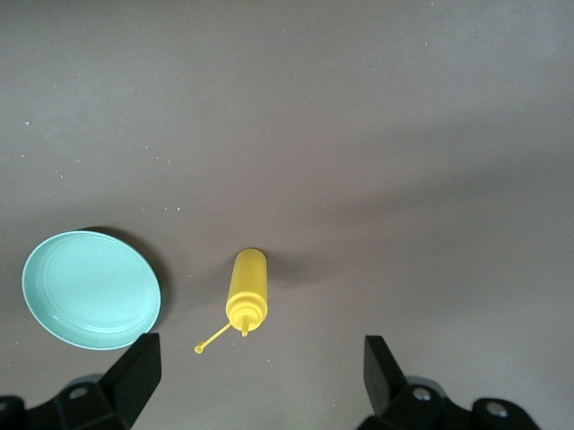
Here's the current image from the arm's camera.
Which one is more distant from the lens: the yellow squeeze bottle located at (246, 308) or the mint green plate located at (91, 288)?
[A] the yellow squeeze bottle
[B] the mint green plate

B

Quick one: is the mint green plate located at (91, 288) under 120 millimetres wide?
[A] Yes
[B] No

B

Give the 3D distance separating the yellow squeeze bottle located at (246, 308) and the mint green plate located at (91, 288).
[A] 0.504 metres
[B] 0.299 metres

B

